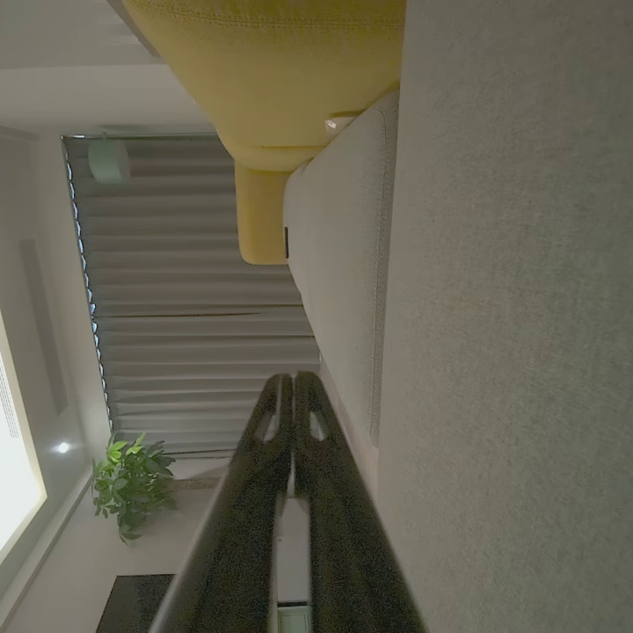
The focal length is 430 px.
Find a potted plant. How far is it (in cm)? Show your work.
Location: (134, 477)
Opposite edges: (96, 513), (166, 454)
Apparent size = √((166 - 96)² + (513 - 454)²) = 92 px
True size ≈ 73.5 cm
Depth = focal length · true size / apparent size = 430 · 73.5 / 92 = 343.5 cm
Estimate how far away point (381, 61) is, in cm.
54.6
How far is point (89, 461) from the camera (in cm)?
449.2
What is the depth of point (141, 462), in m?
3.681
